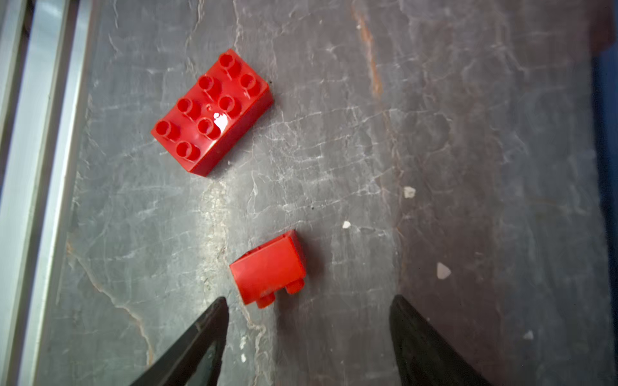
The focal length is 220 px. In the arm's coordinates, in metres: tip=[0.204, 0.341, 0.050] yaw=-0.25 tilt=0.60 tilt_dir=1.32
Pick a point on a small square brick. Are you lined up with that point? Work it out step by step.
Small square brick: pixel (267, 269)
Spot straight below the gripper: (302, 286)
Error right in the image: about -0.017 m
Error up in the image: about 0.016 m
Image right, in the arm's axes = (cos(yaw), sin(yaw)) = (cos(-0.25), sin(-0.25)) = (0.969, -0.247)
Image up, in the arm's axes = (-sin(yaw), cos(yaw)) = (0.247, 0.969)
Move = error right * image right + error up * image up = -0.017 * (0.969, -0.247) + 0.016 * (0.247, 0.969) = (-0.013, 0.020) m
Goal = tip + move = (0.204, 0.341) + (-0.013, 0.020) = (0.191, 0.361) m
Distance to move = sqrt((-0.013)^2 + 0.020^2) = 0.024 m
Lined up (within 0.02 m)? 0.024 >= 0.02, so no
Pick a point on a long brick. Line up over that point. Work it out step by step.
Long brick: pixel (212, 112)
Spot straight below the gripper: (302, 286)
Error right in the image: about -0.050 m
Error up in the image: about 0.092 m
Image right, in the arm's axes = (cos(yaw), sin(yaw)) = (cos(-0.25), sin(-0.25)) = (0.969, -0.247)
Image up, in the arm's axes = (-sin(yaw), cos(yaw)) = (0.247, 0.969)
Move = error right * image right + error up * image up = -0.050 * (0.969, -0.247) + 0.092 * (0.247, 0.969) = (-0.026, 0.101) m
Goal = tip + move = (0.204, 0.341) + (-0.026, 0.101) = (0.178, 0.442) m
Distance to move = sqrt((-0.026)^2 + 0.101^2) = 0.104 m
Lined up already (within 0.02 m)? 0.104 >= 0.02, so no
